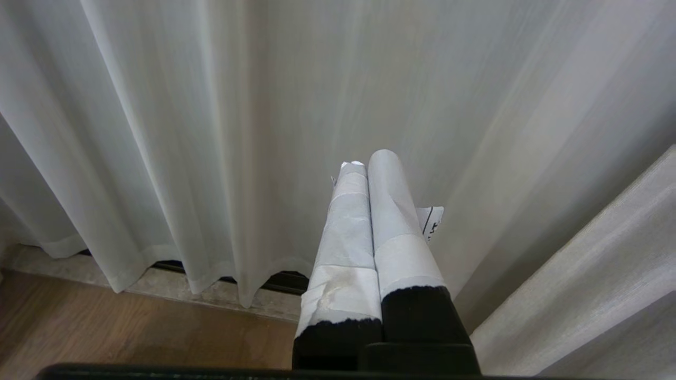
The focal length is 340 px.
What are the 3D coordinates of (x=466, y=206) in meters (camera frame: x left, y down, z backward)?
(-0.228, 0.021, -0.617)

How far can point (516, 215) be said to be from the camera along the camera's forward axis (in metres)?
0.549

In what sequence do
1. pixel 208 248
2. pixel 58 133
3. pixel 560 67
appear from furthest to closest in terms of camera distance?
pixel 208 248, pixel 58 133, pixel 560 67

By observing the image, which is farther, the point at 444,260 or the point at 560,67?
the point at 444,260

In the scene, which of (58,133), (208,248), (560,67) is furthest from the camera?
(208,248)

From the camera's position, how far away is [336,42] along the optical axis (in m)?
0.507

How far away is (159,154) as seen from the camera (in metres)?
0.599

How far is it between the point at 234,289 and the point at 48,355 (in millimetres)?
444

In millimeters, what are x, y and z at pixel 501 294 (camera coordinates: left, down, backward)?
(-336, 208, -711)

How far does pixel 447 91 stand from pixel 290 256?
62.1 centimetres

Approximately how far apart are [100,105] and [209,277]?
1.751 ft

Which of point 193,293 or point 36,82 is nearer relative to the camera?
point 36,82

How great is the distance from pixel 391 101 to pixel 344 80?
8.4cm

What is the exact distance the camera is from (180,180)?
0.671 metres

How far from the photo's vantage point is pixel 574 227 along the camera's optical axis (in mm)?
569

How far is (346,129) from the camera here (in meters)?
0.618

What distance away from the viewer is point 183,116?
572 mm

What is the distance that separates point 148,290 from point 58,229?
10.80 inches

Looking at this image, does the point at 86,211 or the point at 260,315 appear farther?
the point at 260,315

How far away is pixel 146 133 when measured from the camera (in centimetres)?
55.7

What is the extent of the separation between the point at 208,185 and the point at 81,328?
0.564 meters

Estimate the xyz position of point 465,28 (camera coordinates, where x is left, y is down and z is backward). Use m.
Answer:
(-0.171, -0.227, -0.462)

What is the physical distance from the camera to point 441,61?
500 mm
